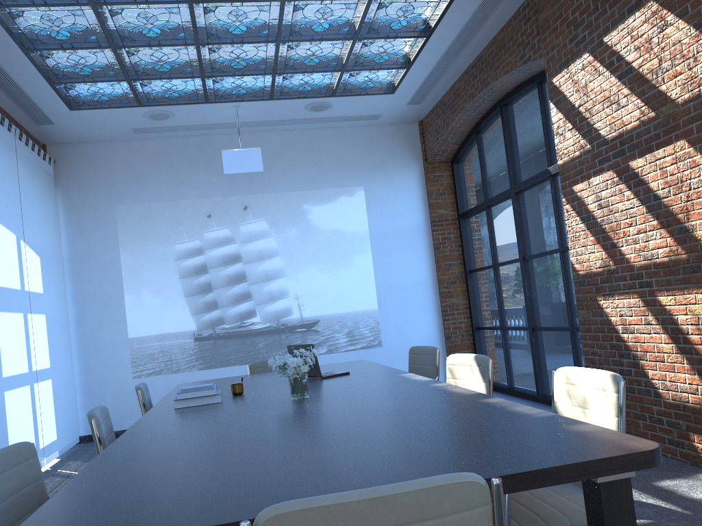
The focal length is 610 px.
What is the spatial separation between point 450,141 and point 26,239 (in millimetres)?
5461

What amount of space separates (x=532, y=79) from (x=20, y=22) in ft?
16.0

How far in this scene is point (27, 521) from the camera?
5.60 ft

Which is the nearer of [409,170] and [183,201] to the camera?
[183,201]

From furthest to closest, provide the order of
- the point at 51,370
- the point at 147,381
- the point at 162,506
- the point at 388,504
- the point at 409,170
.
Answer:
1. the point at 409,170
2. the point at 147,381
3. the point at 51,370
4. the point at 162,506
5. the point at 388,504

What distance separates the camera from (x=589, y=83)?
4.78 m

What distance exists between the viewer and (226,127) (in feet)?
27.0

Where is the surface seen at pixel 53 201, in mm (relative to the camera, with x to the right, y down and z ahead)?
(-3876, -1114, 7906)

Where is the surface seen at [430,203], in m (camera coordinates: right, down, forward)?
(1.17, -1.24, 8.92)

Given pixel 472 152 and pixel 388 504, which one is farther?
pixel 472 152

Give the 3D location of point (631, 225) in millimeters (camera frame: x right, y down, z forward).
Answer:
(2061, -452, 4460)

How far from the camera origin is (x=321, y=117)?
8319mm

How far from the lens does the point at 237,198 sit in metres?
8.54

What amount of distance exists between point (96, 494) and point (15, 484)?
0.62 meters

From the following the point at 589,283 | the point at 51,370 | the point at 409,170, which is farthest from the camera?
the point at 409,170

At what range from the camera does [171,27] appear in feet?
17.8

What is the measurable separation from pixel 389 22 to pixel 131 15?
2342mm

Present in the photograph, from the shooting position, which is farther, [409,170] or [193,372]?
[409,170]

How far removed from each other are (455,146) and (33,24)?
17.8ft

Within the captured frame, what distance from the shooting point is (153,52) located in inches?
231

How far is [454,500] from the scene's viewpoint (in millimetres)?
1267

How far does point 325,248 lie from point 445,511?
24.7 feet

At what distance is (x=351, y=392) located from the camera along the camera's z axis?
370 cm
